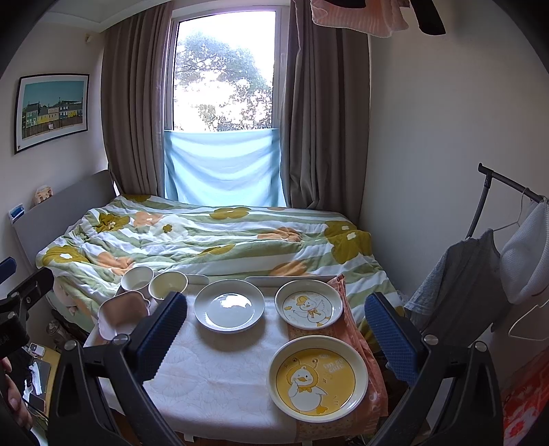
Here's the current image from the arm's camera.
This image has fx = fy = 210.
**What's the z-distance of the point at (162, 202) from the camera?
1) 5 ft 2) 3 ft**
1) 5 ft

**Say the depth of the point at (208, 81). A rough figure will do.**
4 ft

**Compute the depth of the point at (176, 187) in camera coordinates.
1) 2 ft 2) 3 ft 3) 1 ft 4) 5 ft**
4) 5 ft

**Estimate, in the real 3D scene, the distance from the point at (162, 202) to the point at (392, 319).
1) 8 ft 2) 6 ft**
2) 6 ft

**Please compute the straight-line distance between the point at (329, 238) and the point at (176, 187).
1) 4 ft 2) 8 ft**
1) 4 ft

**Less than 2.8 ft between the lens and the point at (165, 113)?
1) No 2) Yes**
1) No

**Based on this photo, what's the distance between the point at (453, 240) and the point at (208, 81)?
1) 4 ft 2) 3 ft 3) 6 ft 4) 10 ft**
3) 6 ft

